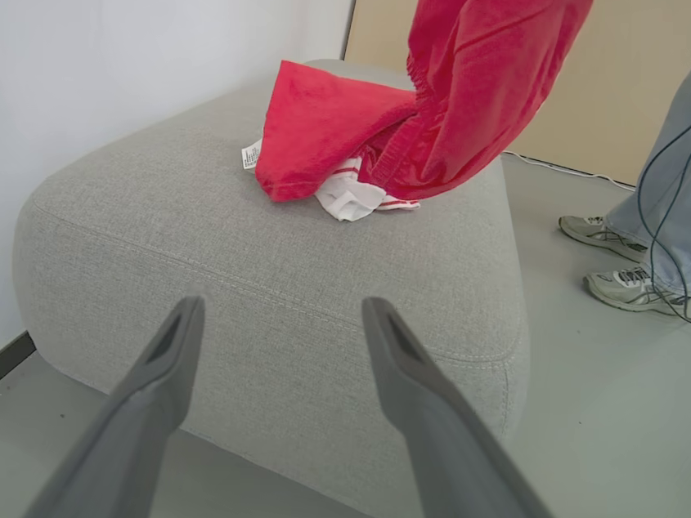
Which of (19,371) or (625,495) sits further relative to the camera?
(625,495)

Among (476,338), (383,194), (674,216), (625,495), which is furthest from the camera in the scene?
(674,216)

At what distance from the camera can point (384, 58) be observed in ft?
5.156

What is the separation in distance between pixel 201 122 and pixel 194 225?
233 mm

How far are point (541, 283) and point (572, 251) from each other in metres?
0.266

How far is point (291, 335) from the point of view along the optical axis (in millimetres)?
324

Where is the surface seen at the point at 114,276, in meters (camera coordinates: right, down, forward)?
(-0.211, 0.017, 0.339)

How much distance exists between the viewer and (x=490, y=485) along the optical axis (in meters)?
0.056

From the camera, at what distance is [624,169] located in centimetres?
174.7

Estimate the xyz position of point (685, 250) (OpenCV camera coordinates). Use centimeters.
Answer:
(77.7, -2.0, 98.7)

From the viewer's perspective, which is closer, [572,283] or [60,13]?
[60,13]

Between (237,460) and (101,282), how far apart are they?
12.47 inches

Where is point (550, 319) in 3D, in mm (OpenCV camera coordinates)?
(455, 135, 952)

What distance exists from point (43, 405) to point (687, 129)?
136.4 centimetres

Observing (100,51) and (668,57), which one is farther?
(668,57)

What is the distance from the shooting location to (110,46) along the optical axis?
51.0 cm

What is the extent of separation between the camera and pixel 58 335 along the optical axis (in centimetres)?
38.9

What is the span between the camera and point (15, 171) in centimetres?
43.8

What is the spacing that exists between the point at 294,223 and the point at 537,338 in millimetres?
706

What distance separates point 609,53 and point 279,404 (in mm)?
1788

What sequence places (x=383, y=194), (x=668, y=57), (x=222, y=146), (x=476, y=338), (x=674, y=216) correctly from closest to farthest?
(x=476, y=338)
(x=383, y=194)
(x=222, y=146)
(x=674, y=216)
(x=668, y=57)

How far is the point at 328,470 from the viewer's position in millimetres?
380

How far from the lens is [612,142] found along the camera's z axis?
5.571 ft
